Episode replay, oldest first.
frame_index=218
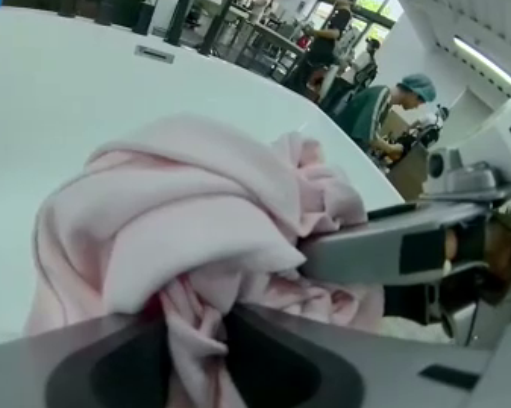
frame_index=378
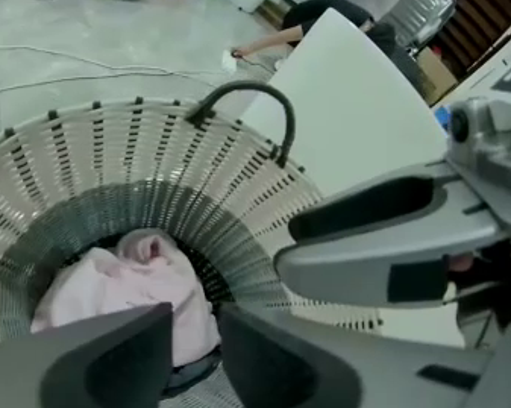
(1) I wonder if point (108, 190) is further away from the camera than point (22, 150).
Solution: yes
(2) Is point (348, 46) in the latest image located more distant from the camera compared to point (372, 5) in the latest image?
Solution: no
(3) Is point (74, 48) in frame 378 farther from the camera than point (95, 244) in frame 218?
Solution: yes
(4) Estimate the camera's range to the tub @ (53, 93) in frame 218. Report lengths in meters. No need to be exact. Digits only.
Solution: 0.40
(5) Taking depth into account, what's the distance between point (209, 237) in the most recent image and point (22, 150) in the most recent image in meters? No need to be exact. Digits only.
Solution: 0.31
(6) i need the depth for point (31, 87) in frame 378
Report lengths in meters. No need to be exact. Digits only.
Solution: 0.43
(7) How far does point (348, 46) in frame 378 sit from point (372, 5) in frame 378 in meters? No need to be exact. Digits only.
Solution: 5.08
